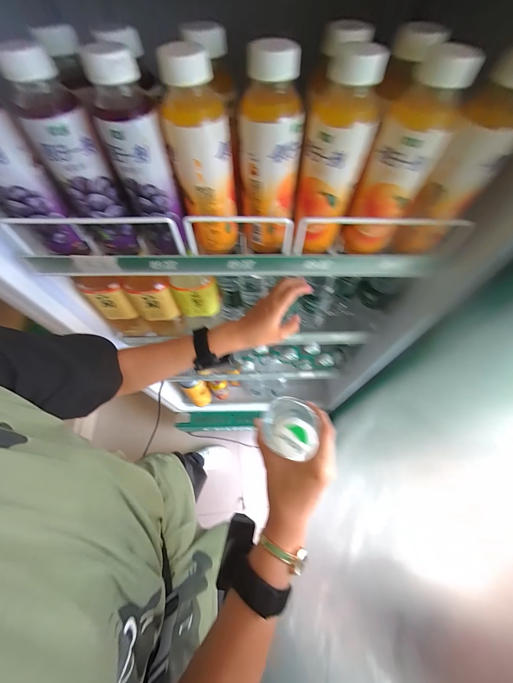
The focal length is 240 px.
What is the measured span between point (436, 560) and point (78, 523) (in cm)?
75.7

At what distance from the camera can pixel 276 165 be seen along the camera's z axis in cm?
25.7

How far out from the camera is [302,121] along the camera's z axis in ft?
0.755

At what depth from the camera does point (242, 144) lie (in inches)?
9.73

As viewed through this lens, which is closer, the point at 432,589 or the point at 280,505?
the point at 280,505

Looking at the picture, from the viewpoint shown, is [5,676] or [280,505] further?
[280,505]

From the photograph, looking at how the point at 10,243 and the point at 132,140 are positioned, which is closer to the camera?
the point at 132,140

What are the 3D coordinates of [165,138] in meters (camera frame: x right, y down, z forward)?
(-0.090, -0.201, 0.241)

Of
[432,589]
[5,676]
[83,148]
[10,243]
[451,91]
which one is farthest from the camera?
[432,589]

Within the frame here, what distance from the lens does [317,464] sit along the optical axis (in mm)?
253

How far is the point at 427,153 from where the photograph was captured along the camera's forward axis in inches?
9.38

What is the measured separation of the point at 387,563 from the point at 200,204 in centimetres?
87.0

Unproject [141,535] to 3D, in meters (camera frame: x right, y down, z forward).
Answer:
(-0.112, 0.189, 0.237)

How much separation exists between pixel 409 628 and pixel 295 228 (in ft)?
2.647

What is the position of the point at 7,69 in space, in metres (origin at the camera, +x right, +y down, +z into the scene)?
(-0.211, -0.231, 0.206)

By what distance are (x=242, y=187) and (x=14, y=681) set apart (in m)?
0.398

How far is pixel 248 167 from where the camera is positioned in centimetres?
26.5

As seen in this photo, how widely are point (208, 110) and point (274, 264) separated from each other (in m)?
0.173

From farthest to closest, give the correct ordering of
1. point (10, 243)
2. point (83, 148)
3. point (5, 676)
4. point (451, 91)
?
point (10, 243)
point (83, 148)
point (451, 91)
point (5, 676)

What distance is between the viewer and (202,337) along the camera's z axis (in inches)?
14.61

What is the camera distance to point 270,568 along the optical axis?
238 millimetres

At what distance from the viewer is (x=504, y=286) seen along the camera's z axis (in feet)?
1.016

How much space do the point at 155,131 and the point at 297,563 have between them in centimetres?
45.0
